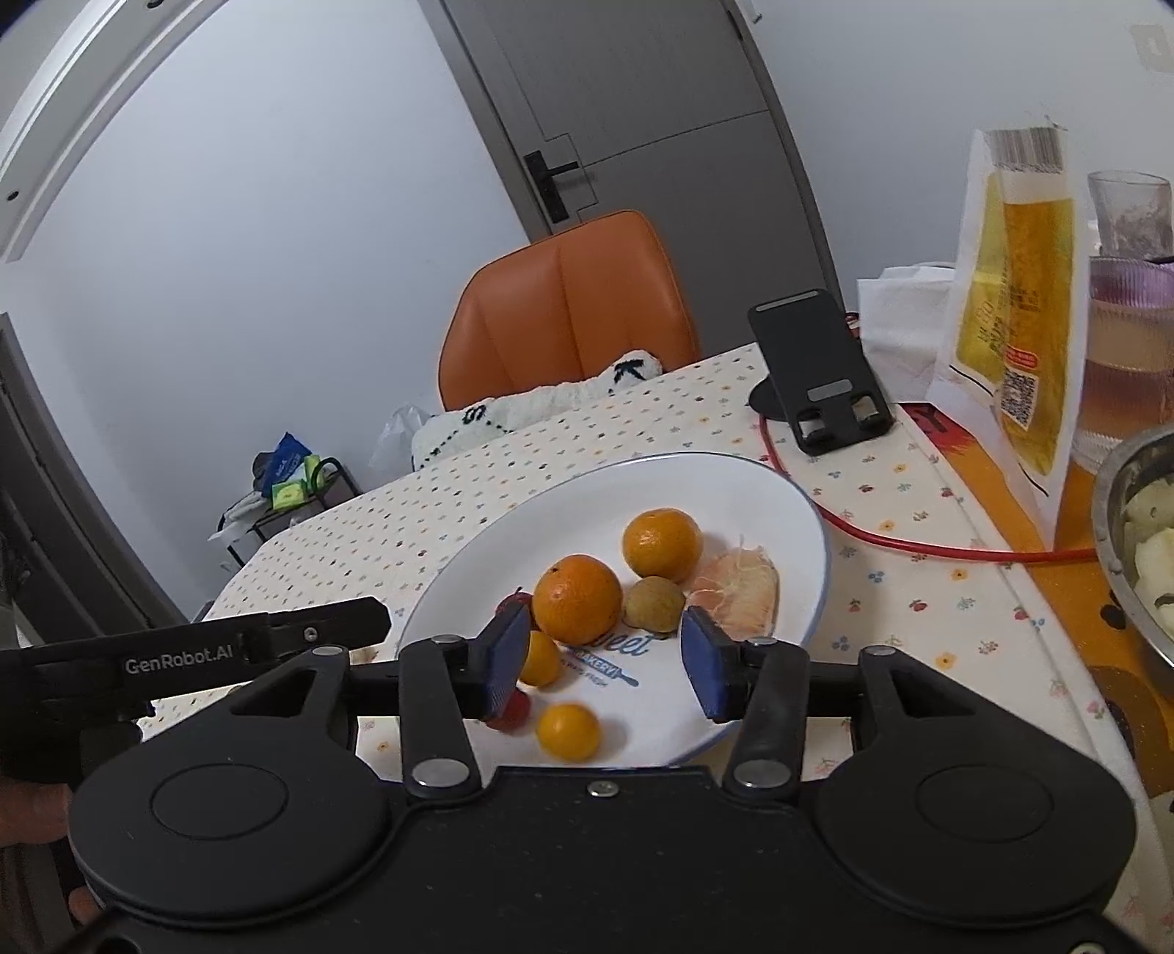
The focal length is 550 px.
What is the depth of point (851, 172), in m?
1.131
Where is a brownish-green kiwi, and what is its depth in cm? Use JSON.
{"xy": [654, 602], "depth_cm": 23.4}
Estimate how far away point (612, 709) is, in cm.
21.9
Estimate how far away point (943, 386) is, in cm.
28.8
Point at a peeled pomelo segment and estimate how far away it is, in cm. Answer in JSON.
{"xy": [737, 592], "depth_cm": 22.0}
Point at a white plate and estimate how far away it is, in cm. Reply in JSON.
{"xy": [799, 514], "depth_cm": 22.8}
